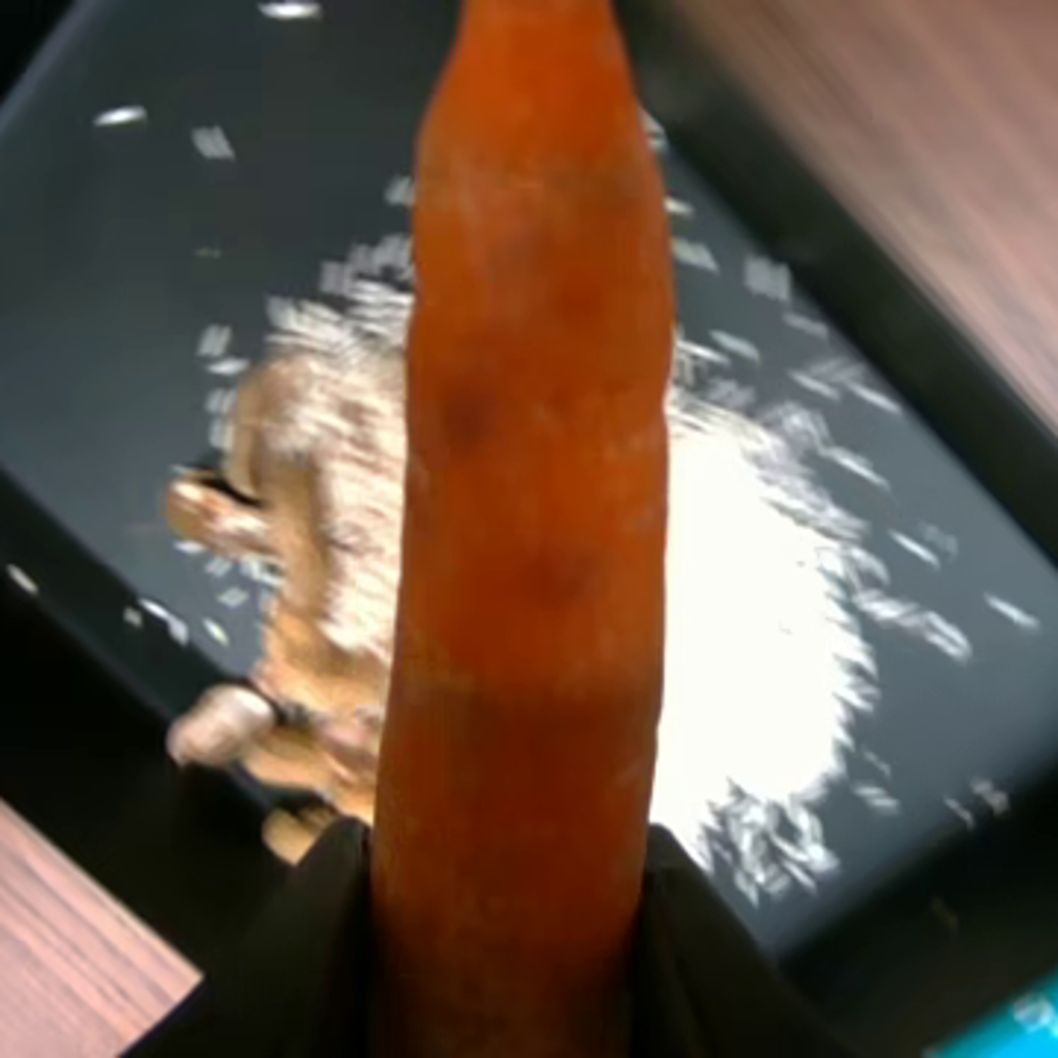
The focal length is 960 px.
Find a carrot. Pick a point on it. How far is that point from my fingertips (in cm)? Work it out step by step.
Where the fingertips would meet: pixel (490, 869), depth ≈ 9.5 cm
Carrot: pixel (533, 583), depth ≈ 6.9 cm
Ahead = object depth - fingertip depth = 6.9 - 9.5 = -2.6 cm
Right of the fingertips ≈ 0.3 cm
Down from the fingertips ≈ -3.0 cm
Straight-line distance = √(ahead² + right² + down²) = √((-2.6)² + 0.3² + (-3.0)²) = 4.0 cm
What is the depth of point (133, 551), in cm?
21.4
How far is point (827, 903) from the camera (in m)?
0.216
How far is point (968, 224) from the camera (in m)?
0.177
